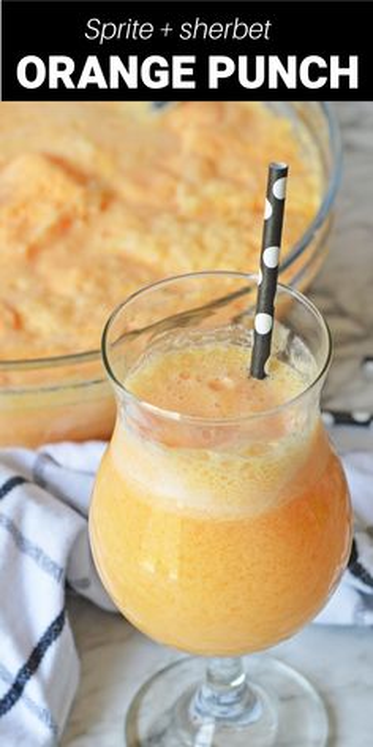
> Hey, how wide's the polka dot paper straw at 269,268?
0.5 centimetres
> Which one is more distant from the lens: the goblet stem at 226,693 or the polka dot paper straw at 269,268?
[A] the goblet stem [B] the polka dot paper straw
A
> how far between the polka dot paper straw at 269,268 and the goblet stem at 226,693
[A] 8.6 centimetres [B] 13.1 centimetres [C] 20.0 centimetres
C
